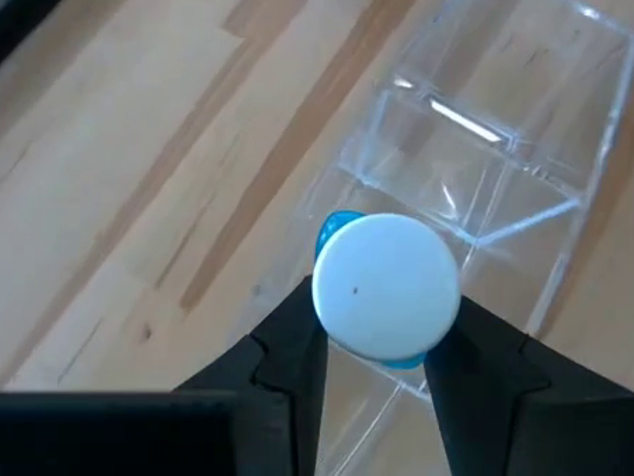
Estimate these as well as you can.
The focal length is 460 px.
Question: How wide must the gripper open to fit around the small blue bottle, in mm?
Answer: roughly 23 mm

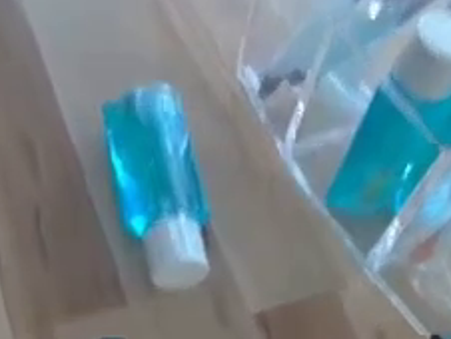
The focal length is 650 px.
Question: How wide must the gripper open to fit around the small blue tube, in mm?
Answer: roughly 35 mm

